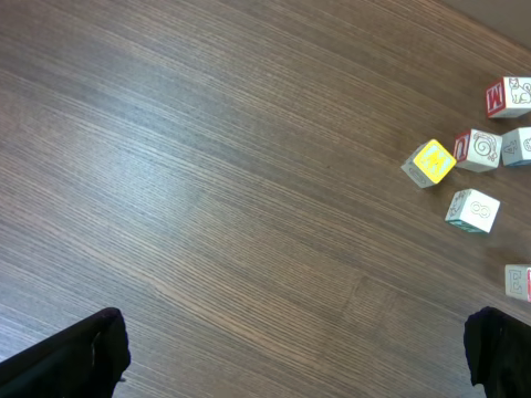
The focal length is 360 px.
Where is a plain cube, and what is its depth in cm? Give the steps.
Location: (477, 144)
Edges: (474, 170), (480, 131)
Apparent size = sqrt((480 - 474)^2 + (170 - 131)^2) = 39 px
Actual size: about 3.6 cm
Depth = focal length * actual size / apparent size = 360 * 3.6 / 39 = 33.2 cm
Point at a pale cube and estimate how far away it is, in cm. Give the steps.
Location: (472, 210)
Edges: (465, 230), (480, 192)
Apparent size = sqrt((480 - 465)^2 + (230 - 192)^2) = 41 px
Actual size: about 3.6 cm
Depth = focal length * actual size / apparent size = 360 * 3.6 / 41 = 31.6 cm
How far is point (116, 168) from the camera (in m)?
0.322
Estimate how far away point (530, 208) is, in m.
0.349
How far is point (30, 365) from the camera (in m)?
0.064
